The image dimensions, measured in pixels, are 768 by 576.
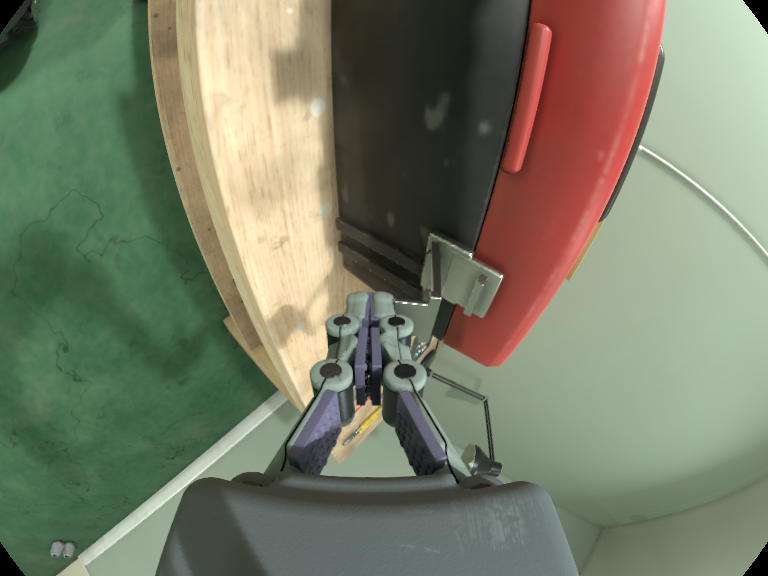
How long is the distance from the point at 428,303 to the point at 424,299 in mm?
46

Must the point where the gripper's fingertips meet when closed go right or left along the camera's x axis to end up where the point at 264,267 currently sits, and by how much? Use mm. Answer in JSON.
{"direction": "left", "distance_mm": 83}

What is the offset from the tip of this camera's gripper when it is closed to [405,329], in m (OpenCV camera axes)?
(0.016, -0.002, -0.023)

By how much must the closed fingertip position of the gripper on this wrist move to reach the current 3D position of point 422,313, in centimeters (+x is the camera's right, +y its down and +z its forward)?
(2.7, -0.6, 0.3)

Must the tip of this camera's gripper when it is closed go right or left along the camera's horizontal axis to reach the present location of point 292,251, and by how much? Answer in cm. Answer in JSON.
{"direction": "left", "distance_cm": 6.6}

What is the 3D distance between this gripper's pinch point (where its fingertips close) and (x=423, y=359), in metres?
0.85

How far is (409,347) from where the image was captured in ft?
0.40

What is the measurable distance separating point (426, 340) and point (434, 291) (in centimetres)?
3.9

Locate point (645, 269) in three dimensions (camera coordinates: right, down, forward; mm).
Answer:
(619, -44, 449)

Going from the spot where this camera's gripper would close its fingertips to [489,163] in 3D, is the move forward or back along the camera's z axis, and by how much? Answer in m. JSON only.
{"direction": "back", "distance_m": 0.021}

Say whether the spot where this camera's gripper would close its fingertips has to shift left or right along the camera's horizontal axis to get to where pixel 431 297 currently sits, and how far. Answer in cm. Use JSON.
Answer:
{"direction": "right", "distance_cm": 3.0}

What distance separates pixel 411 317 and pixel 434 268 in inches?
1.13

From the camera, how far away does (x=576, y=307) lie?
637mm

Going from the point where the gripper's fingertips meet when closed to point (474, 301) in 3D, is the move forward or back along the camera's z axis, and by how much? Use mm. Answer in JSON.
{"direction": "forward", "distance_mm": 20}

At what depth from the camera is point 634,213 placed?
0.42 meters

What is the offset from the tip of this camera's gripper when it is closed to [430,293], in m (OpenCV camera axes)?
(0.030, -0.016, -0.005)

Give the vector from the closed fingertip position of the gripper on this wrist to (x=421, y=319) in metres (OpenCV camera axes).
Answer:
(0.027, -0.002, 0.007)

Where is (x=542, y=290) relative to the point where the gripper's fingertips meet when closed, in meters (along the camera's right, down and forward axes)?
(0.097, -0.018, 0.001)

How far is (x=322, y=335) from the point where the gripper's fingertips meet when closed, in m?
0.19

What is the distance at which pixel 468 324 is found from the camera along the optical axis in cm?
19.5
